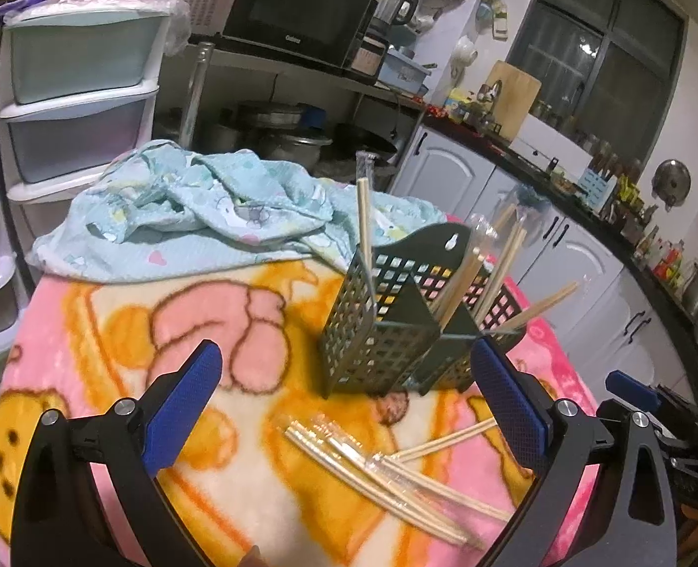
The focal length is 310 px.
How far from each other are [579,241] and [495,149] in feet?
1.934

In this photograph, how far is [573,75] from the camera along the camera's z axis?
1253 millimetres

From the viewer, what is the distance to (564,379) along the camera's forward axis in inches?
16.56

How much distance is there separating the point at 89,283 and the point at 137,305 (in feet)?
0.214

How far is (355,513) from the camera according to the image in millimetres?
192

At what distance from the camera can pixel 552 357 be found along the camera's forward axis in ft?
1.433

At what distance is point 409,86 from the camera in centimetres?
114.6

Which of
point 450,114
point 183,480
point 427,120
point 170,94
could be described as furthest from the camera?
point 450,114

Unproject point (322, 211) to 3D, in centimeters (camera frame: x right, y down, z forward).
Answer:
(-3.8, -10.6, 44.2)

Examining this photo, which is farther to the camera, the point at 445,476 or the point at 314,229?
the point at 314,229

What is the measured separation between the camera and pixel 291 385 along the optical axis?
26.4 centimetres

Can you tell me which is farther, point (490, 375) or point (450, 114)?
point (450, 114)

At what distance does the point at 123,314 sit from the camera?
236 millimetres

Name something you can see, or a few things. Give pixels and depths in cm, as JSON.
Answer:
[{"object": "crumpled light-blue cloth", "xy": [203, 213], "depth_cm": 33.7}, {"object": "pink cartoon blanket", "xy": [153, 323], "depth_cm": 24.6}, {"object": "dark green perforated utensil basket", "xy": [392, 313], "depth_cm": 29.7}]

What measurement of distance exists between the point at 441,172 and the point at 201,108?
3.616ft

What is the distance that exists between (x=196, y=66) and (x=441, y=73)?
1491mm

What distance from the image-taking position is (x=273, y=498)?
0.182m

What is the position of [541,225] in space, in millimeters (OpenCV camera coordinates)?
(895, -253, 1203)
